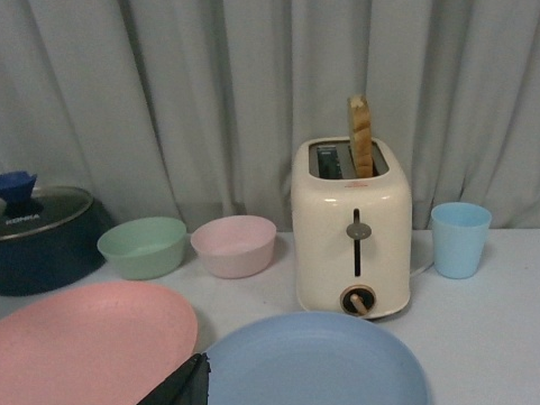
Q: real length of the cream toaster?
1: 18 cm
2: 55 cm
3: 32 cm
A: 1
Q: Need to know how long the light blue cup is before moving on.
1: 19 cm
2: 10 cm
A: 2
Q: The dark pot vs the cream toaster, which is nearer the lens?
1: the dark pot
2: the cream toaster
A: 2
